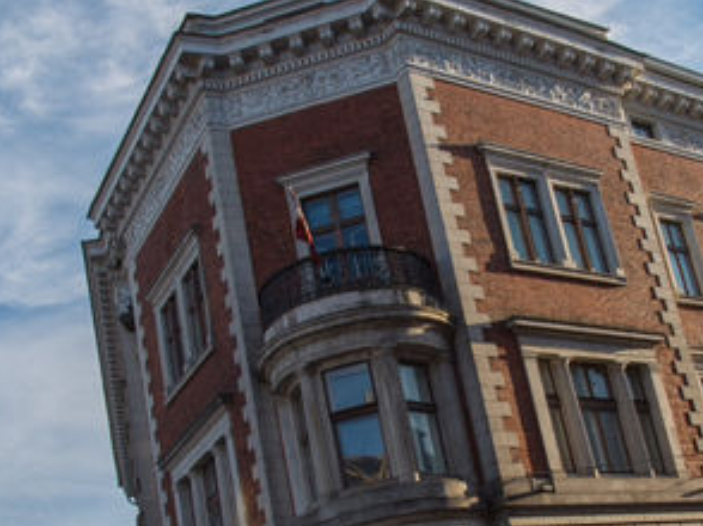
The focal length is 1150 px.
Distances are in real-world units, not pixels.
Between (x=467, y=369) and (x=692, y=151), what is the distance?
1158 cm

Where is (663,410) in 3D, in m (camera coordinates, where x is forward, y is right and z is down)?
(22.69, 6.28, 2.95)

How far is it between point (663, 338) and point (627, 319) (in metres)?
0.97

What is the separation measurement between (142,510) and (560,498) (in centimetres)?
1917

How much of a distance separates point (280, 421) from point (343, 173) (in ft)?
16.8

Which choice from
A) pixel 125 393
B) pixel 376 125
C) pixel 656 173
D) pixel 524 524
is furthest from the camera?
pixel 125 393

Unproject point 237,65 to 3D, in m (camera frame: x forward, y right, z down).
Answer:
(23.62, -2.27, -3.94)

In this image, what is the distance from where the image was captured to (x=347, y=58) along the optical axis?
23.6 m

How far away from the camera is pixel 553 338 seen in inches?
861

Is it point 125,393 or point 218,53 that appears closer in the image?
point 218,53

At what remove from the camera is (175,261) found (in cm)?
2519

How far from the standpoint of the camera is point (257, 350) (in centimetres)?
2149

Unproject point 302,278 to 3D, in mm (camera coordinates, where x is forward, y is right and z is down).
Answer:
(21028, -885, 292)

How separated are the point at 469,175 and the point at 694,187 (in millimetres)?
8411

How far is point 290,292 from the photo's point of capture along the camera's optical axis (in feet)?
69.2

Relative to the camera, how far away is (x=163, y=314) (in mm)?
26847

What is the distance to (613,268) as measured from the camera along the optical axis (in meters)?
24.1

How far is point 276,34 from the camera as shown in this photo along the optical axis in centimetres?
2351

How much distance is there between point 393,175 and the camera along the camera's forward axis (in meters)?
22.5

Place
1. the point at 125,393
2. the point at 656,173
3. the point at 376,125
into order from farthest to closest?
the point at 125,393, the point at 656,173, the point at 376,125

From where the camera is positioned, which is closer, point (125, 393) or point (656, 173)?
point (656, 173)

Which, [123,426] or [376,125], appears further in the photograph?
[123,426]

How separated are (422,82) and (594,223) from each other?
490 centimetres
